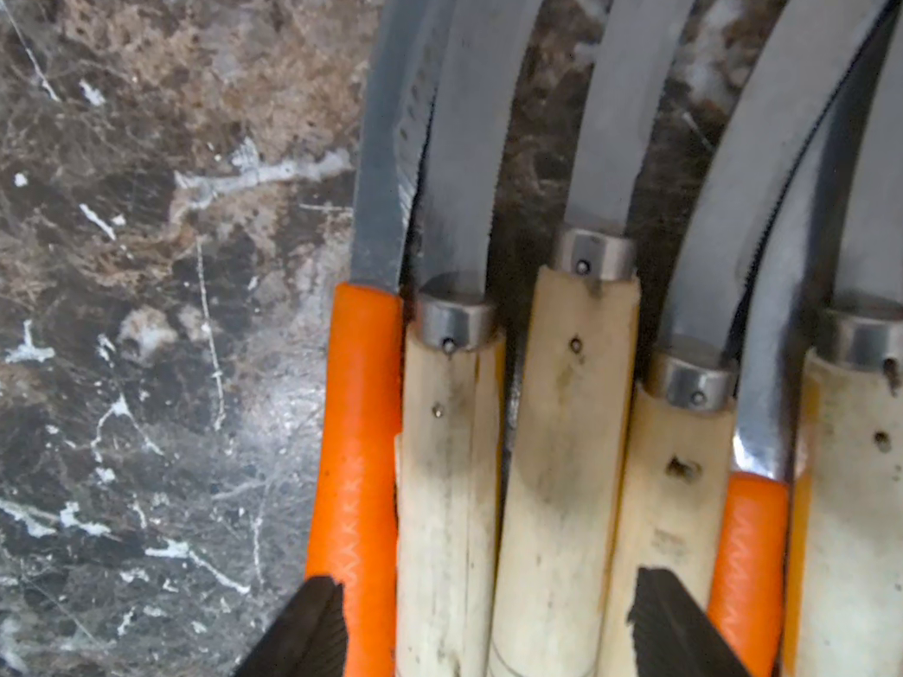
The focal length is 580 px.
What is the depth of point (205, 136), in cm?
13.0
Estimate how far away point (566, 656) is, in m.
0.115
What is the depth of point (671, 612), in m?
0.081
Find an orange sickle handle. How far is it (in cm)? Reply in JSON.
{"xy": [748, 580], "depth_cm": 12.4}
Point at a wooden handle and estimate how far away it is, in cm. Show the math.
Location: (581, 338)
Opposite edges: (502, 528), (609, 542)
Apparent size = sqrt((609 - 502)^2 + (542 - 528)^2) = 108 px
Real size ≈ 2.1 cm
Distance = focal length * real size / apparent size = 580 * 2.1 / 108 = 11.3 cm
